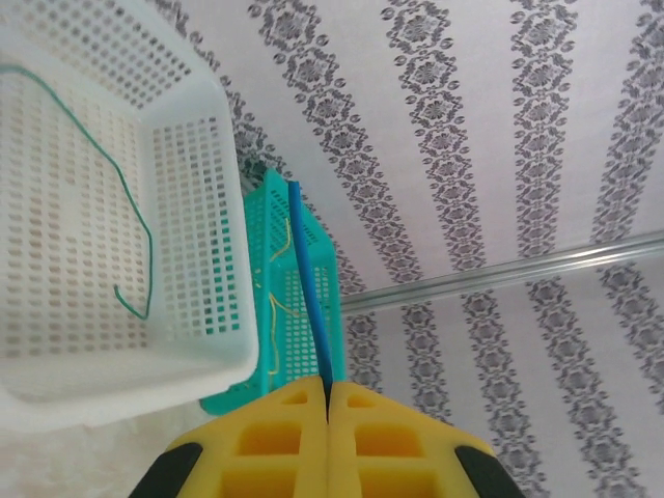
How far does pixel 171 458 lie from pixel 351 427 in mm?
29

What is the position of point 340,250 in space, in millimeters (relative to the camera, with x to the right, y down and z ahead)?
(32, -4, 825)

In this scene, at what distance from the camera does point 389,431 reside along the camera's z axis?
7.2cm

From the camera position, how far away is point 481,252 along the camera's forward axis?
841mm

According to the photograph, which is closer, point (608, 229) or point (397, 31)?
point (397, 31)

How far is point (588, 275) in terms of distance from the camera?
2.679 ft

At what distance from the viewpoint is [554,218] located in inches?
29.55

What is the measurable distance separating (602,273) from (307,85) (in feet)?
2.27

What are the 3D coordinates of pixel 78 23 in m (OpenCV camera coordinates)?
(-0.216, -0.201, 0.354)

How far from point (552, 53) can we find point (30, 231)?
0.58 meters

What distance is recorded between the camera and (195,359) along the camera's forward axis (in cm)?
40.2

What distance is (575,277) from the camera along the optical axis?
0.82 m

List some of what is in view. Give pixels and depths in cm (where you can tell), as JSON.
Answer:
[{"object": "thin blue cable", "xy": [309, 280]}, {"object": "white basket", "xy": [196, 208], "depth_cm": 45.3}, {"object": "green cable", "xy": [151, 249]}, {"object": "teal basket", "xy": [293, 358], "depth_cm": 67.5}]

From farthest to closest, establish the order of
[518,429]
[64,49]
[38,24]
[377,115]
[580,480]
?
[518,429] → [580,480] → [377,115] → [64,49] → [38,24]

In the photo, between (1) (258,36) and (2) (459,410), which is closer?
(1) (258,36)

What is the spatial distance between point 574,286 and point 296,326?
1.862 ft

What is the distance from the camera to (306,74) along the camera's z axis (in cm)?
50.6

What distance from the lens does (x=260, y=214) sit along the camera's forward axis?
527 millimetres
